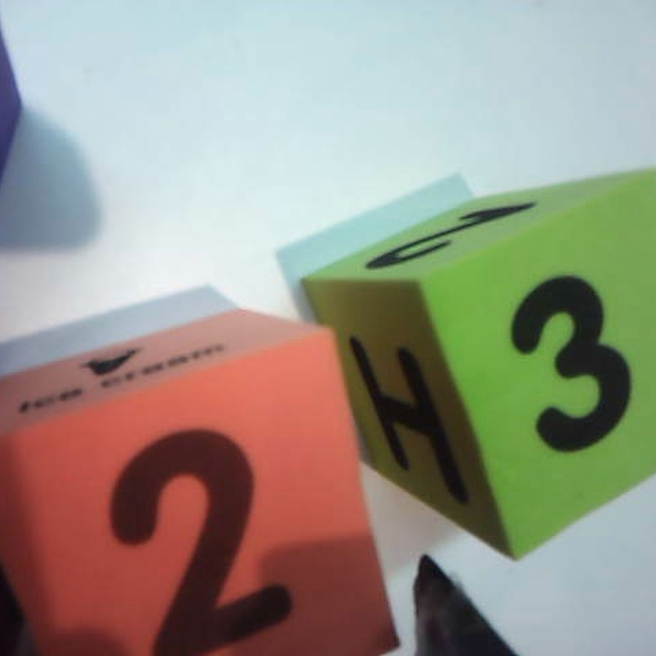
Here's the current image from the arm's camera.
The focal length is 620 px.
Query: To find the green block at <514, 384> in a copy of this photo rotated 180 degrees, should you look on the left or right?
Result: Left
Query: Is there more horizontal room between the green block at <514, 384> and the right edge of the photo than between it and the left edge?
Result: No
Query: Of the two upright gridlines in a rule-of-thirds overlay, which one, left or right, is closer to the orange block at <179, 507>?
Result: Left
